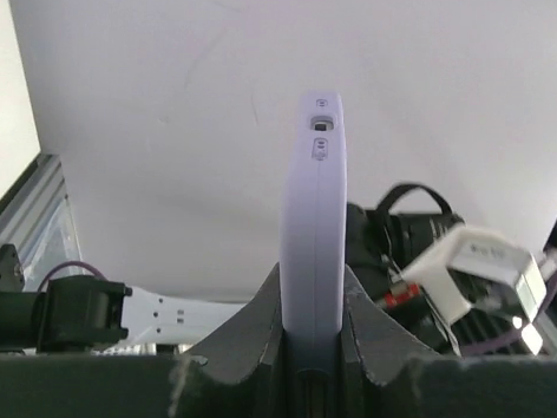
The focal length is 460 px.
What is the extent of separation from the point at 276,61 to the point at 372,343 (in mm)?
631

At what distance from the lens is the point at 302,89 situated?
0.690m

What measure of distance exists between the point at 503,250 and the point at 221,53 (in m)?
0.517

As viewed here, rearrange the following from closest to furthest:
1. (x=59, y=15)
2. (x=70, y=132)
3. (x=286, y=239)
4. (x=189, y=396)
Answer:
(x=189, y=396), (x=286, y=239), (x=59, y=15), (x=70, y=132)

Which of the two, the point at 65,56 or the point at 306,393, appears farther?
the point at 65,56

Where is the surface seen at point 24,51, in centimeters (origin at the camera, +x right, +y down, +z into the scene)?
(-33.2, -20.6, 63.9)

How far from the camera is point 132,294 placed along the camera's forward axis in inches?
21.03

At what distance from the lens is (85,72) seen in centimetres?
66.1

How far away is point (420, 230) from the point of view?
0.356 metres

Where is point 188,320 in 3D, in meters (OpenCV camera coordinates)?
(-0.107, 0.134, 0.565)

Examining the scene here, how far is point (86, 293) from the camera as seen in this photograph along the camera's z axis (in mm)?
500

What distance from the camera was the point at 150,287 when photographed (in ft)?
2.829

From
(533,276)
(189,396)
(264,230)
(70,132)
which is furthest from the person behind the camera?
(264,230)

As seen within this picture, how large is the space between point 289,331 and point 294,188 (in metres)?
0.027

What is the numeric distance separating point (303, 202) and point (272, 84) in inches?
24.69

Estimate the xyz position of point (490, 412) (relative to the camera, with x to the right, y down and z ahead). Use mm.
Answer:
(15, 14, 30)

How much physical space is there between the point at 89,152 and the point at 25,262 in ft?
0.615

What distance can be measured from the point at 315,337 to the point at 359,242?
0.892ft

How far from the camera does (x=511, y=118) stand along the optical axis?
2.409ft

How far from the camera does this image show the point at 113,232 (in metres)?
0.797

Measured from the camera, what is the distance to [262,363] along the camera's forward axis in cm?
7.3

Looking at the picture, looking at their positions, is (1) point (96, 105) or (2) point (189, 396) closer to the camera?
(2) point (189, 396)

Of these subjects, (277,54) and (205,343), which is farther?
(277,54)
